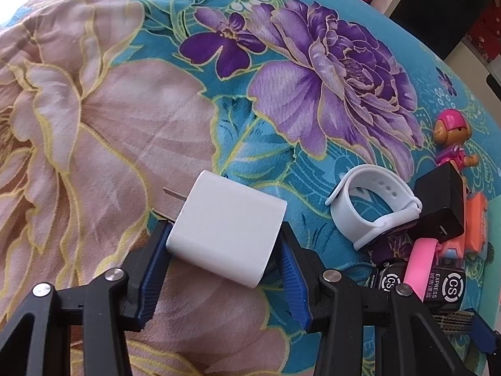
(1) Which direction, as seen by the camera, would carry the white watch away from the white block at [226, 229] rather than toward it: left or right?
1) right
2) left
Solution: 1
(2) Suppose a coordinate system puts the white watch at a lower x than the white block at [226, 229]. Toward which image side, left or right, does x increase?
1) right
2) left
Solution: 2
